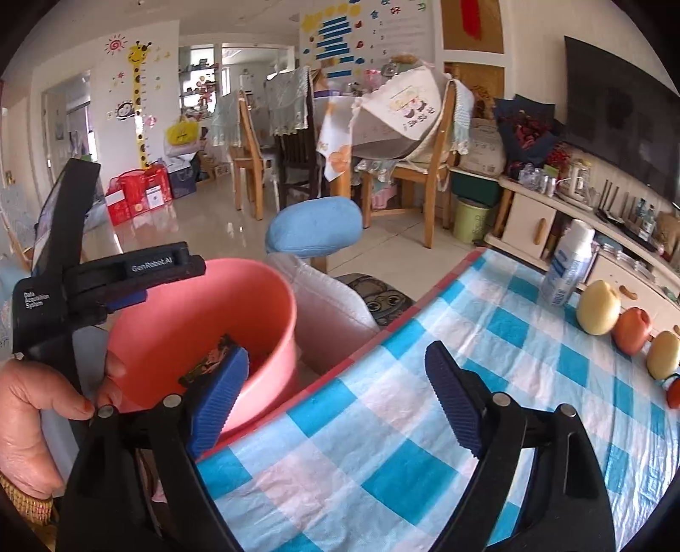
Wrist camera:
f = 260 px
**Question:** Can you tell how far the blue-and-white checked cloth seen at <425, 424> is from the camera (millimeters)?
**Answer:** About 185mm from the camera.

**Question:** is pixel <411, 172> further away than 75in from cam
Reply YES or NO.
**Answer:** NO

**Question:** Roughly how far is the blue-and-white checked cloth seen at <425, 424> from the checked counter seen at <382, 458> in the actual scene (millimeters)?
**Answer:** Just about 48mm.

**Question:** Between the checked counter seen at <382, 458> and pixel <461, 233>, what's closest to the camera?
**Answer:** the checked counter seen at <382, 458>

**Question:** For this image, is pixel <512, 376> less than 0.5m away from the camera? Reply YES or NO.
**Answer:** YES

